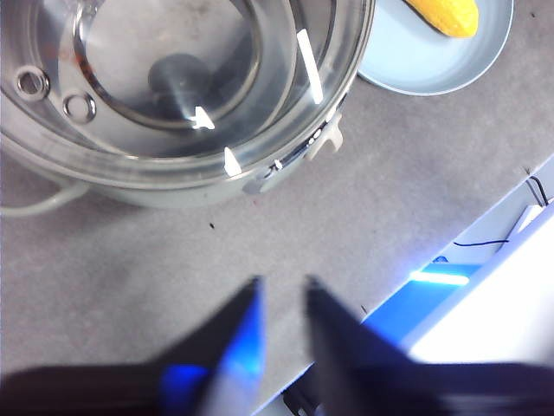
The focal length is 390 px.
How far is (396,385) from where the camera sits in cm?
8.4

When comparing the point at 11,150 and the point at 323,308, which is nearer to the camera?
the point at 323,308

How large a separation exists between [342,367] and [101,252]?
28.6cm

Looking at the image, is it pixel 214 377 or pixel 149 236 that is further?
pixel 149 236

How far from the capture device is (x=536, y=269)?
1.314ft

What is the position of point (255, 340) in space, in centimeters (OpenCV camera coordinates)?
(-0.8, 3.8, 11.5)

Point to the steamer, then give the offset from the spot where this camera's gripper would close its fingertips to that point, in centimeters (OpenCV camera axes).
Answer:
(130, 195), offset (-8.5, -3.4, 8.5)

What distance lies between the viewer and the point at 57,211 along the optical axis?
323mm

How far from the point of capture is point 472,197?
1.261ft

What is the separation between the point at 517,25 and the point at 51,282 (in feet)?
1.628

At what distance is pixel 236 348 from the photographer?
0.314 ft

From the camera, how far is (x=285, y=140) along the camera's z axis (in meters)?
0.219

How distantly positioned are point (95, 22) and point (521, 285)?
447 mm

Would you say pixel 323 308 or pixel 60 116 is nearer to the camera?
pixel 323 308

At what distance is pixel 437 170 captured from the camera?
0.379 m

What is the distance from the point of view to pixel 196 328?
10.3 centimetres

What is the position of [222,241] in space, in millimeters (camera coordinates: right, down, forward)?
(-54, 29, 343)

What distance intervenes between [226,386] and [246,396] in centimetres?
2.4
